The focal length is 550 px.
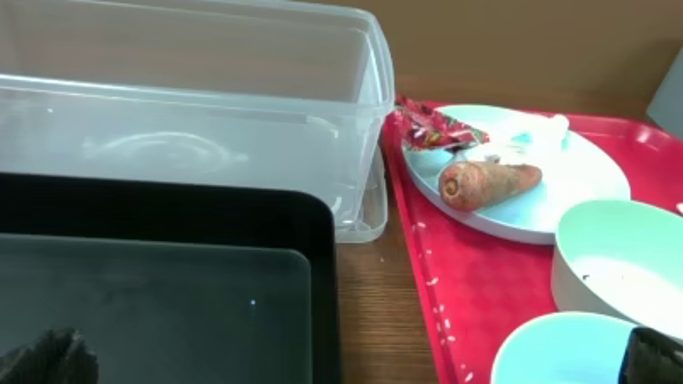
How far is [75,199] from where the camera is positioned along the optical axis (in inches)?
13.16

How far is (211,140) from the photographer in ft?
1.084

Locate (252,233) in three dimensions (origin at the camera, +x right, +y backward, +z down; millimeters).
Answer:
(-56, -353, 26)

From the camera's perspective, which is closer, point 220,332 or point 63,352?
point 63,352

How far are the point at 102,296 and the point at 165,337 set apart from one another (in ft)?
0.156

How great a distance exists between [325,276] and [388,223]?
88mm

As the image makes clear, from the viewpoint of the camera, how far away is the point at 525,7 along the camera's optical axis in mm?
570

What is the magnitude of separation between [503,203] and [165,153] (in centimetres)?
24.3

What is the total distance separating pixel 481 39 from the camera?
0.591 m

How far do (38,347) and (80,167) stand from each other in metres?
0.287

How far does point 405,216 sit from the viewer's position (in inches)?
15.38

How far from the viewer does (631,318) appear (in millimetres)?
280

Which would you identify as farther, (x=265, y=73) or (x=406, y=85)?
(x=406, y=85)

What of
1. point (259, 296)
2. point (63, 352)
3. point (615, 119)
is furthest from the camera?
point (615, 119)

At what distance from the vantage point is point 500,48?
1.960ft

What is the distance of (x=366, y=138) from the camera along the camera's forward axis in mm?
335

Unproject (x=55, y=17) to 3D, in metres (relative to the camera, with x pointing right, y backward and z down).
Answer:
(-0.233, -0.445, -0.142)

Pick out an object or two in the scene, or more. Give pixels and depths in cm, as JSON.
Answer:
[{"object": "black tray", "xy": [252, 303], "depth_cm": 32.1}]
